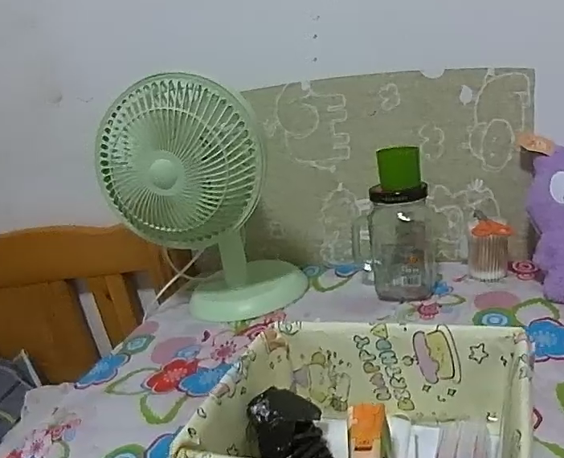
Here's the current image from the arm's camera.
Seen from the camera, the point at column 464, row 451 lies at a depth of 12 inches.
Seen from the camera, the point at column 537, row 104 lies at a depth of 24 inches.
Seen from the camera, the point at column 27, row 408 lies at a depth of 30 inches.
Seen from the camera, the point at column 350, row 256 lies at a depth of 30 inches.
Seen from the camera, the point at column 423, row 265 lies at a depth of 23 inches.
Seen from the camera, the point at column 541, row 198 lies at a depth of 22 inches.
Along the camera's viewing axis, the point at column 319, row 167 is 29 inches out.
Straight-line distance, the point at column 350, row 256 to the point at column 27, row 408: 24 inches.
